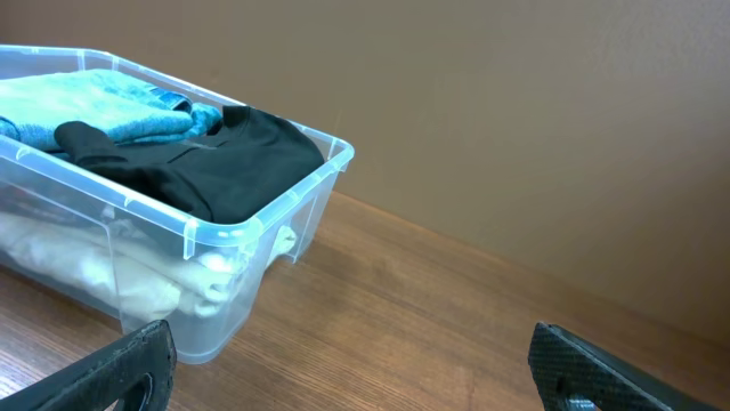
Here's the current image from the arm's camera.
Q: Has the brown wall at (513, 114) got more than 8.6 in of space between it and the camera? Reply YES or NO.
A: YES.
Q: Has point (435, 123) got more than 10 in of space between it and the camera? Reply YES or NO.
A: YES.
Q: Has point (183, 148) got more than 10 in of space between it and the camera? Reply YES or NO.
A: YES.
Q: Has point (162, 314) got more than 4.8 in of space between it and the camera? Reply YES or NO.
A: YES.
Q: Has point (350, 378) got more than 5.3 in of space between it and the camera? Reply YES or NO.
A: YES.
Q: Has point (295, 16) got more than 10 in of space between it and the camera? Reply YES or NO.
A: YES.
